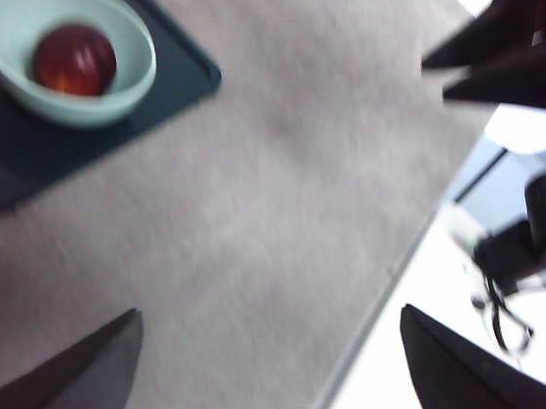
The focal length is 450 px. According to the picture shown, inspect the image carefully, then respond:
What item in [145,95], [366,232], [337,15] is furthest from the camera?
[337,15]

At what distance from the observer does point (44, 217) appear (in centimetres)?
32.5

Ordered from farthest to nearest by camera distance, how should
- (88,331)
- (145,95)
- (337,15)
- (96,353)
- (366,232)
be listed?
(337,15) → (366,232) → (145,95) → (88,331) → (96,353)

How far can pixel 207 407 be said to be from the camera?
31.1 cm

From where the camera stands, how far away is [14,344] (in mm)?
280

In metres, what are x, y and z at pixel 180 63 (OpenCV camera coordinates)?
(-0.093, -0.142, 0.453)

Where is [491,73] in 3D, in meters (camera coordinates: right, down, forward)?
(0.114, -0.069, 0.236)

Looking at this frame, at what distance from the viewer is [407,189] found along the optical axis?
52.0cm

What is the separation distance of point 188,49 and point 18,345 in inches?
12.48

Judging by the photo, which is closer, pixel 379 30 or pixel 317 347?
pixel 317 347

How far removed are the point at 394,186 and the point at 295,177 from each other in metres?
0.132

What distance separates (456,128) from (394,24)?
0.194 meters

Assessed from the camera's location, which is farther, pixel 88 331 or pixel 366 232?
pixel 366 232

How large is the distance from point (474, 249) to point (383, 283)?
15.2 centimetres

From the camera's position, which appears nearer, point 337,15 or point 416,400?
point 416,400

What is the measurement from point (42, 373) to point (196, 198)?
12.02 inches

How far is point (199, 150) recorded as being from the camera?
41.5cm

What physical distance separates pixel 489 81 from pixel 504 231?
0.303m

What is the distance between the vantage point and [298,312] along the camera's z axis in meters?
0.379

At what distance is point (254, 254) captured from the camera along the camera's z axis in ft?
1.272

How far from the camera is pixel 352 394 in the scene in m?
0.365

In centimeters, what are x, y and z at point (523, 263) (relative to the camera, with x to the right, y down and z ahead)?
(25.7, 6.1, 45.9)

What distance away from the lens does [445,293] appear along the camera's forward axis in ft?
1.525
